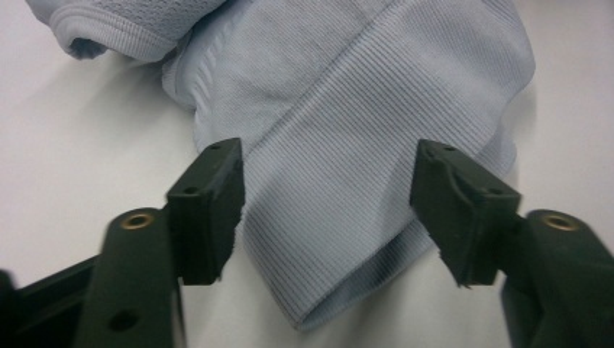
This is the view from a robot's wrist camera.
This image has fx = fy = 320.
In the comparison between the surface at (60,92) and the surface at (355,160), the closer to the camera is the surface at (355,160).
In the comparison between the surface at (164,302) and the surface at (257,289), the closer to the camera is the surface at (164,302).
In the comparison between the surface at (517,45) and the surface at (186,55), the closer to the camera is the surface at (517,45).
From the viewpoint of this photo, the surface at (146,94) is 0.188 m away.
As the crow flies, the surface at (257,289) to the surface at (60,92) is 0.186 m.
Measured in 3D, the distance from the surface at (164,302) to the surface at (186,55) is 0.136 m.
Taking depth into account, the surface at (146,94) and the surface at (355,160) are 0.143 m apart.
